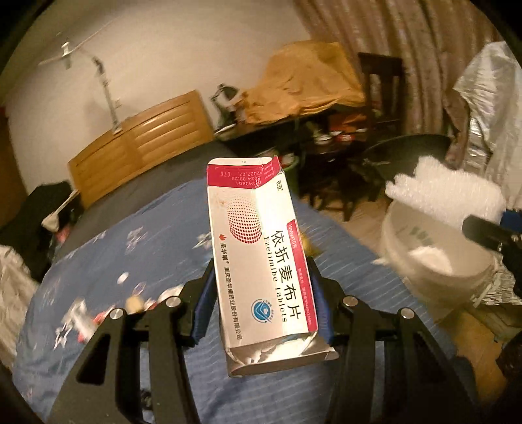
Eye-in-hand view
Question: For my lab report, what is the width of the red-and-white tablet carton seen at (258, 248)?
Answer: 4.4 cm

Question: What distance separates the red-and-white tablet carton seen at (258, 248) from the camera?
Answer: 10.0 cm

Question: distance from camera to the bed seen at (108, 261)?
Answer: 53.4 cm

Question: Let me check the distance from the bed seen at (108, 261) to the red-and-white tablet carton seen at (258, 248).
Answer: 70.5 cm

